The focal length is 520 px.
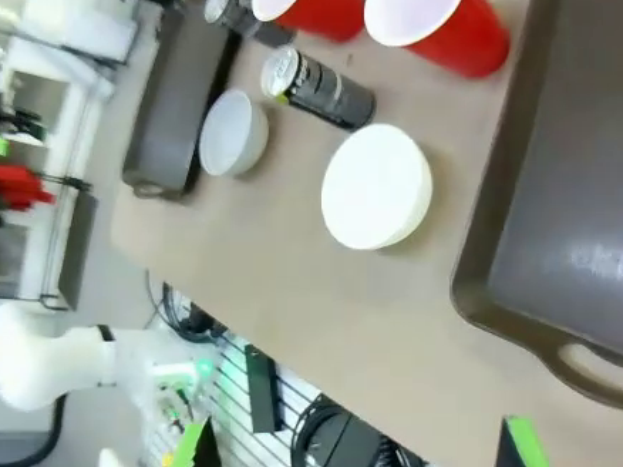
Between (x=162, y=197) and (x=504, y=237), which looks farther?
(x=162, y=197)

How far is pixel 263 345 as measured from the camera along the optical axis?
0.601 metres

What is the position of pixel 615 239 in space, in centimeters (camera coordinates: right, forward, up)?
(21.7, 32.7, 0.0)

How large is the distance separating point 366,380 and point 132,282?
302.3 cm

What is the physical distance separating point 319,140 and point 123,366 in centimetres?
56.9

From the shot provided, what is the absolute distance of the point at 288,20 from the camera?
1.723 ft

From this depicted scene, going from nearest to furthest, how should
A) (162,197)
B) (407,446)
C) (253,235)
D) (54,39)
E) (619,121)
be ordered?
(619,121), (407,446), (253,235), (162,197), (54,39)

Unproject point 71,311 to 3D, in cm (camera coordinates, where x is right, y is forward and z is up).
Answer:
(-212.3, 419.2, -63.6)

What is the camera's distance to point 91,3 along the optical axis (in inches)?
138.22

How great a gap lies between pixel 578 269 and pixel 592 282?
0.015 metres

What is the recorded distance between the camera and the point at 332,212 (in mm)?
476

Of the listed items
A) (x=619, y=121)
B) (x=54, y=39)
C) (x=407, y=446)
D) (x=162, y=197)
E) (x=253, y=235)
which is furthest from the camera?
(x=54, y=39)

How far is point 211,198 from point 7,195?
3680 millimetres

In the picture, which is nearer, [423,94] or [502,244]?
[502,244]

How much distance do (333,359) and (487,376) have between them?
0.175 m

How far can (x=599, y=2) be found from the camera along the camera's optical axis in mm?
357

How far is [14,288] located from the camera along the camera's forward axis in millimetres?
4050

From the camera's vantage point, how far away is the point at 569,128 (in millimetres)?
366

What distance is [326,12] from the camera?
1.713 feet

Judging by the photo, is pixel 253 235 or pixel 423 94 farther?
pixel 253 235

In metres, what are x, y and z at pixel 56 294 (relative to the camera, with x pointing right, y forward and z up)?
(-2.338, 4.308, -0.499)

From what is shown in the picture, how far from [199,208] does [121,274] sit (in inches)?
114.80

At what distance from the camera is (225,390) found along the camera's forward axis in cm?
88.8
